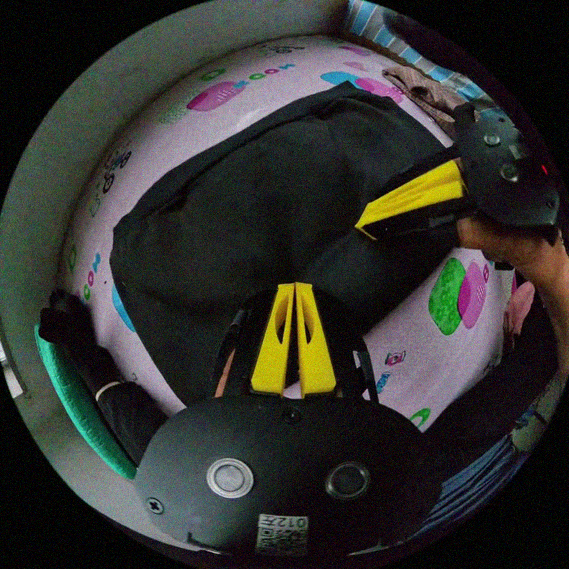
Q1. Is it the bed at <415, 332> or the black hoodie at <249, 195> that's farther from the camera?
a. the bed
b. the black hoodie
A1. a

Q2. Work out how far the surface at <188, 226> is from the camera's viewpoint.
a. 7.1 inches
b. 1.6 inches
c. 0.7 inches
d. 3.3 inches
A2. a

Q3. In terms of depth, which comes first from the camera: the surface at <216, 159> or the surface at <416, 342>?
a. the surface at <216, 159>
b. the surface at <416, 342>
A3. a

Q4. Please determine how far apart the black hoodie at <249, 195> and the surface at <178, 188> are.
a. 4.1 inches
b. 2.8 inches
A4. a

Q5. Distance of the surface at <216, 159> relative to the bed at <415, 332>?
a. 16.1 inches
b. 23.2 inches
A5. a

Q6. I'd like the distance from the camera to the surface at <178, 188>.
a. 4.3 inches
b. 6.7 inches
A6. b

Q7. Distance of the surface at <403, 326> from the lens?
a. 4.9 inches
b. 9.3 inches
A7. b

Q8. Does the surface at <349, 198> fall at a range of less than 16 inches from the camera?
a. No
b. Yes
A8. b

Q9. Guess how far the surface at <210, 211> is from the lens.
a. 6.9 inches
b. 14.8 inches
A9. a

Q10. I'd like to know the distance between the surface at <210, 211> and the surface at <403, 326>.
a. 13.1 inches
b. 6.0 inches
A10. a

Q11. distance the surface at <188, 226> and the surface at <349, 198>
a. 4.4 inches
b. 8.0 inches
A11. b

